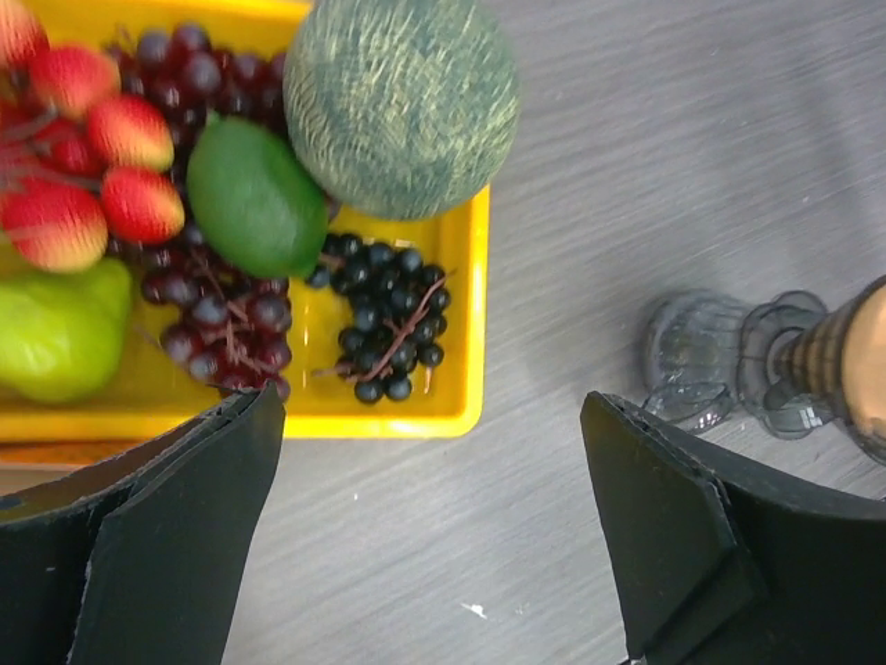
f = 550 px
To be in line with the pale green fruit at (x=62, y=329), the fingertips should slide 18.7 cm to the left.
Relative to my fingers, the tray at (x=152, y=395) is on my left.
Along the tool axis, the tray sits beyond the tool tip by 10.1 cm.
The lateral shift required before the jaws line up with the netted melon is 1.3 cm to the left.
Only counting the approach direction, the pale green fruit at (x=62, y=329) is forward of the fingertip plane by 9.5 cm.
